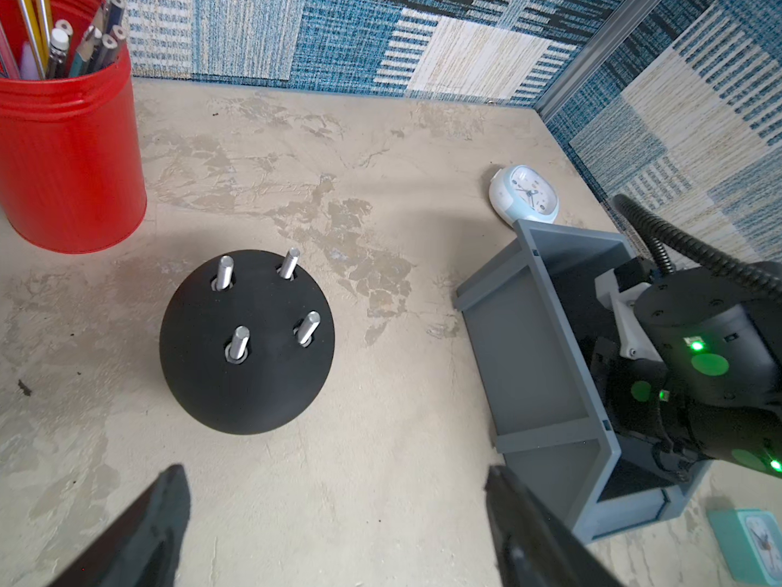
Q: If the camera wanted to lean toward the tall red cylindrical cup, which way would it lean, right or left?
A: Left.
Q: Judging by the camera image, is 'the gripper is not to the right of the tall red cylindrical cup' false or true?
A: False.
